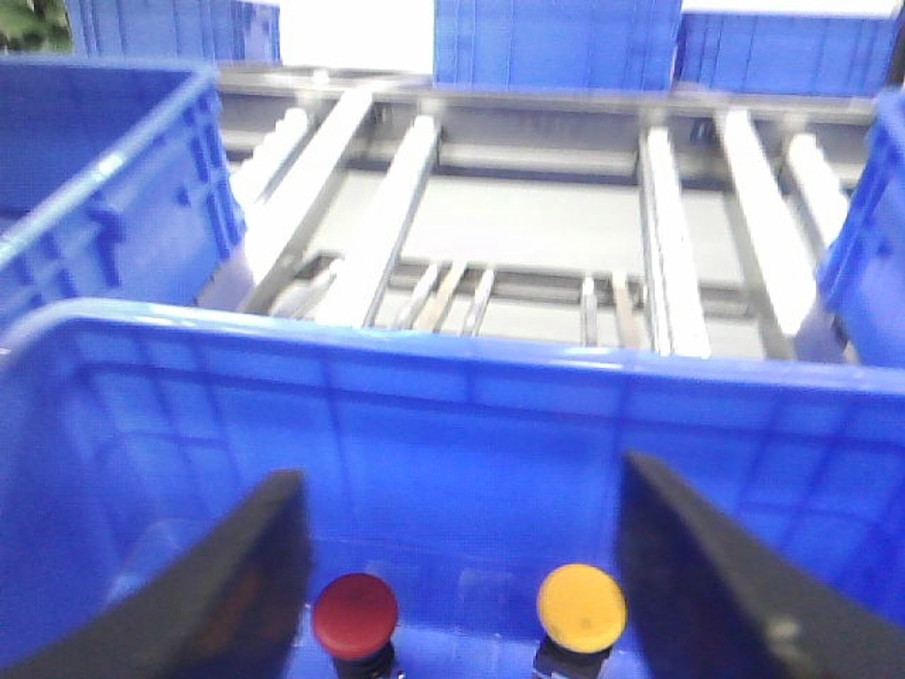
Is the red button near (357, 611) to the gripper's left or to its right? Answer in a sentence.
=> Measured against the claw, the red button near (357, 611) lies left.
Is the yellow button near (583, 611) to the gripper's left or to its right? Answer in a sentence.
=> Measured against the claw, the yellow button near (583, 611) lies right.
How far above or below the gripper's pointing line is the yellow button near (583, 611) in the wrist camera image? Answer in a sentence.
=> The vertical component of the yellow button near (583, 611)'s offset from the gripper axis, in the wrist image, is 15.5 cm down.
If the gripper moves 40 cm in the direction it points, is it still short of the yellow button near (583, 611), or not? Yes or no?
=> no
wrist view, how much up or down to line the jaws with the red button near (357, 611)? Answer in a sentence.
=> Measured in the wrist cam image, the red button near (357, 611)'s vertical distance from the end effector's aim line is 15.9 cm down.
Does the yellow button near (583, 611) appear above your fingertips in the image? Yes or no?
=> No.
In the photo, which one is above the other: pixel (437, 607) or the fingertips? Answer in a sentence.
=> In the photo, the fingertips are above pixel (437, 607).
